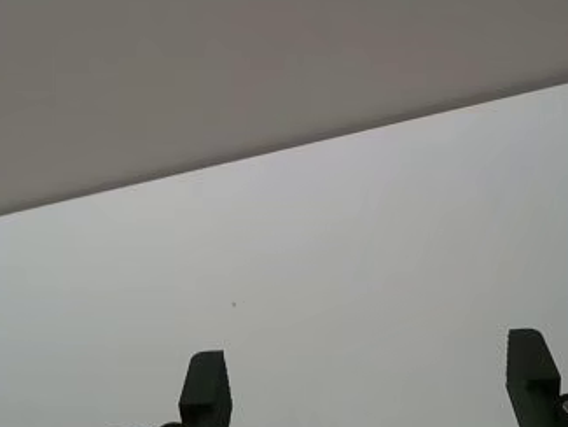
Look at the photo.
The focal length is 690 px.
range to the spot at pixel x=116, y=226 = 519 millimeters.
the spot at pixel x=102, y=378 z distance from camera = 436 millimeters.
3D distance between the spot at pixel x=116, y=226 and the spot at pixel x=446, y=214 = 238 millimeters.
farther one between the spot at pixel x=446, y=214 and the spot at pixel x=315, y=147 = The spot at pixel x=315, y=147.
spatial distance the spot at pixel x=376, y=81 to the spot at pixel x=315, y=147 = 69 millimeters.
